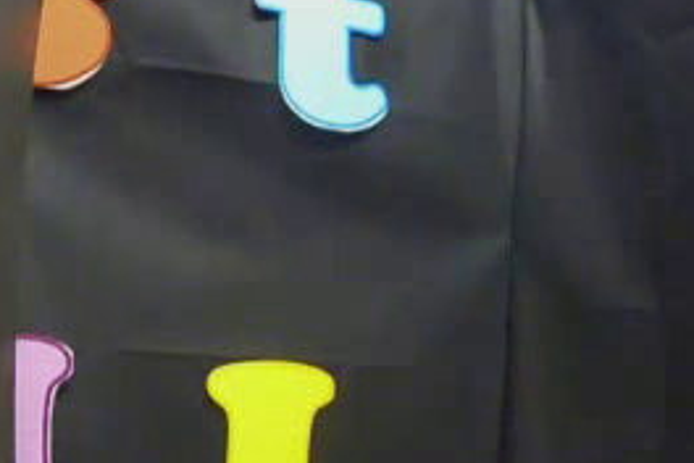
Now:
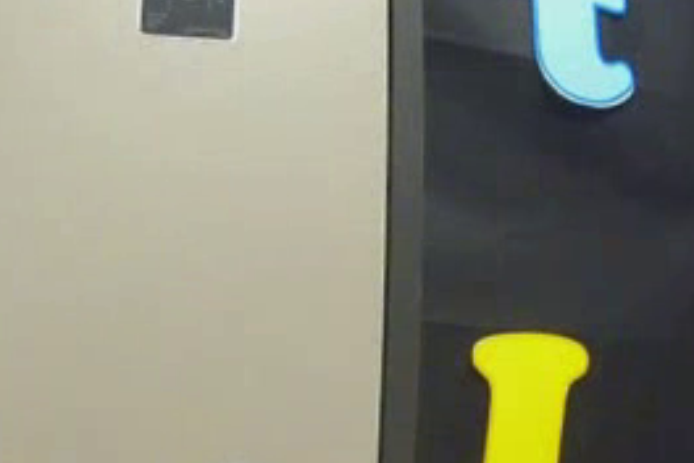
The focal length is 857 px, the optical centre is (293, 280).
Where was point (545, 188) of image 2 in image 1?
[286, 214]
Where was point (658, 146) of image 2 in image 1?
[410, 168]
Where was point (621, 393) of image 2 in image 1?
[373, 420]
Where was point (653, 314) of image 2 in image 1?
[407, 340]
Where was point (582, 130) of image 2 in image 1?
[328, 155]
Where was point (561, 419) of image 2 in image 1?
[307, 447]
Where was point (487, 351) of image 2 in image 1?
[223, 379]
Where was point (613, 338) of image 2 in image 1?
[362, 364]
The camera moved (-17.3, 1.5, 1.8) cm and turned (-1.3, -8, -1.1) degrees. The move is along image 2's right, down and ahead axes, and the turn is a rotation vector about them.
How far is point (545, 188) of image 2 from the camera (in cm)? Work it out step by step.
Same point in image 1: (286, 214)
Lens distortion: too large to triangulate
Depth by eye ≈ 102.9 cm
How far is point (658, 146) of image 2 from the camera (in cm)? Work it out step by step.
Same point in image 1: (410, 168)
Lens distortion: too large to triangulate
Depth by eye ≈ 106.8 cm
